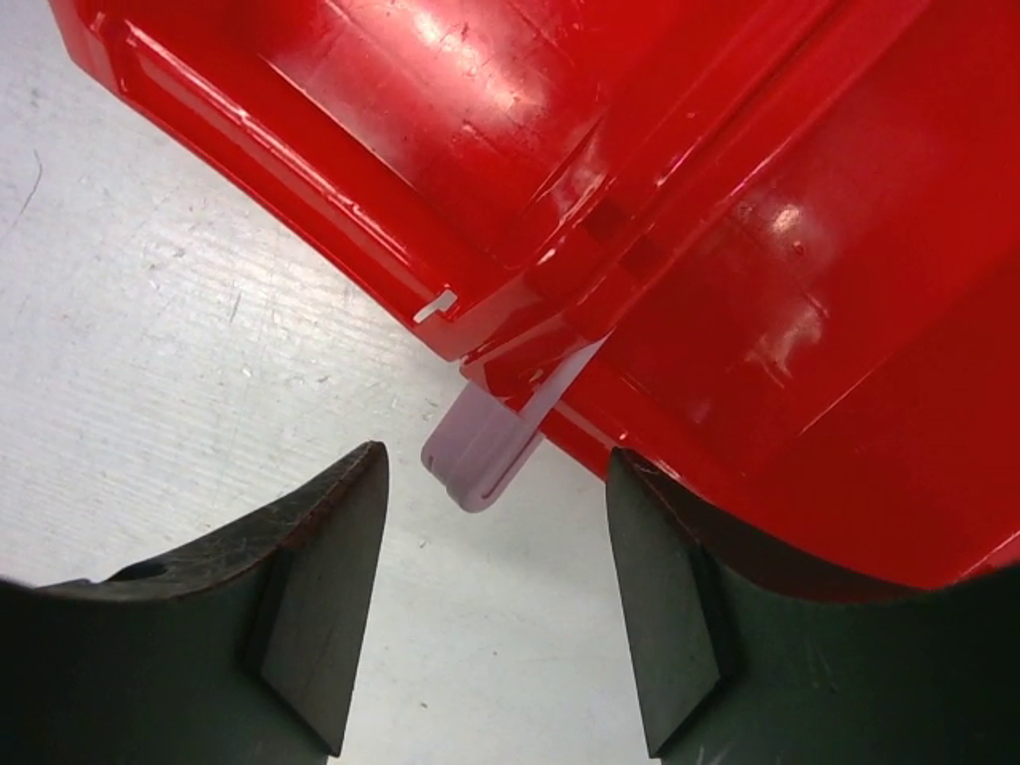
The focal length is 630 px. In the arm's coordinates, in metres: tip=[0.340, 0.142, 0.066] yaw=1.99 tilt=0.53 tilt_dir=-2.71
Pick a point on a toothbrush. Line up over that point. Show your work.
Toothbrush: at (478, 455)
Spot straight below the gripper: (494, 454)
Gap right in the image ≈ -0.004 m
Gap up in the image ≈ 0.000 m
Image right, in the arm's axes = (cos(yaw), sin(yaw)) = (cos(1.99), sin(1.99)) = (-0.407, 0.913)
Image up, in the arm's axes = (-sin(yaw), cos(yaw)) = (-0.913, -0.407)
Move = gap right × image right + gap up × image up = -0.004 × (-0.407, 0.913) + 0.000 × (-0.913, -0.407) = (0.002, -0.004) m
Goal = tip + move = (0.340, 0.142) + (0.002, -0.004) = (0.342, 0.138) m
Length of the move = √(0.002² + (-0.004)²) = 0.004 m
Lined up already (within 0.02 m)? 0.004 < 0.02, so yes
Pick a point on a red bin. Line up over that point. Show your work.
Red bin: at (716, 193)
Spot straight below the gripper: (494, 454)
Gap right in the image ≈ 0.039 m
Gap up in the image ≈ 0.063 m
Image right, in the arm's axes = (cos(yaw), sin(yaw)) = (cos(1.99), sin(1.99)) = (-0.407, 0.913)
Image up, in the arm's axes = (-sin(yaw), cos(yaw)) = (-0.913, -0.407)
Move = gap right × image right + gap up × image up = 0.039 × (-0.407, 0.913) + 0.063 × (-0.913, -0.407) = (-0.073, 0.010) m
Goal = tip + move = (0.340, 0.142) + (-0.073, 0.010) = (0.267, 0.152) m
Length of the move = √((-0.073)² + 0.010²) = 0.074 m
Lined up already (within 0.02 m)? 0.074 ≥ 0.02, so no
